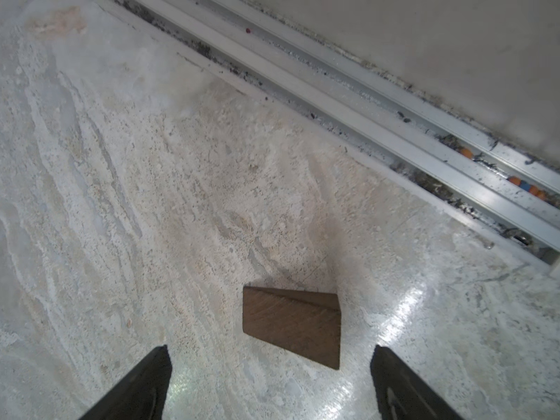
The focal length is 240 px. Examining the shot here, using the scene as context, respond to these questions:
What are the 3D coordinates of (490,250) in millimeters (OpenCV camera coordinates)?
(112, 21, 130)

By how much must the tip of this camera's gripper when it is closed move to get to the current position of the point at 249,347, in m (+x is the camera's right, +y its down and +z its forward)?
(-0.015, 0.029, 0.060)

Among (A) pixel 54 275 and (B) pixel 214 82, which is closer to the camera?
(B) pixel 214 82

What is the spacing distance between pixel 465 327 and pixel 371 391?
0.207ft

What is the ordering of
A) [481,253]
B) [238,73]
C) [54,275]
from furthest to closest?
[54,275] > [238,73] > [481,253]

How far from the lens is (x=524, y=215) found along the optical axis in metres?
0.13

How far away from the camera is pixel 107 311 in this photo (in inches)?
6.68

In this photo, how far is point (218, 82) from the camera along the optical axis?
158mm

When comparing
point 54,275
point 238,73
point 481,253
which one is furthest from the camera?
point 54,275

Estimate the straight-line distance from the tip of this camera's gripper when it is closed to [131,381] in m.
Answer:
0.05

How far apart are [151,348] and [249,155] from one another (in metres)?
0.15

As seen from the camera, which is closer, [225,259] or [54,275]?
[225,259]

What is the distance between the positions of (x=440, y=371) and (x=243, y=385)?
0.392 feet

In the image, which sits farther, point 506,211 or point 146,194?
point 146,194

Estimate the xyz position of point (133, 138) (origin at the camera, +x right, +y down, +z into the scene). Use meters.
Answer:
(-0.105, -0.047, 0.168)

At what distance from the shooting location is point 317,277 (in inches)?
5.64

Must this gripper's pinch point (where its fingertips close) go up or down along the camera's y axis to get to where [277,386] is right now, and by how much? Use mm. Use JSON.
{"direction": "down", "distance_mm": 51}

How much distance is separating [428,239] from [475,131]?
6.5 cm

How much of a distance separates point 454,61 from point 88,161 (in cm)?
24.6

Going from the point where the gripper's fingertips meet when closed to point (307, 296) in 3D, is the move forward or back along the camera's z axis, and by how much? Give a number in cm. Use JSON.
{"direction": "forward", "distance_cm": 4.2}

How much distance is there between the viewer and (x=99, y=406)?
5.9 cm

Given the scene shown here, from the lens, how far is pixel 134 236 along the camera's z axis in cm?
16.7

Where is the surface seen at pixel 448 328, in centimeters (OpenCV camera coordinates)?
(9.3, 6.2, 13.2)

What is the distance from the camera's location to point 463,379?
130mm

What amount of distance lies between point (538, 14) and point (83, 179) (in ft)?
0.93

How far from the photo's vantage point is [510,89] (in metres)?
0.14

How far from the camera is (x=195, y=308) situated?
0.517 feet
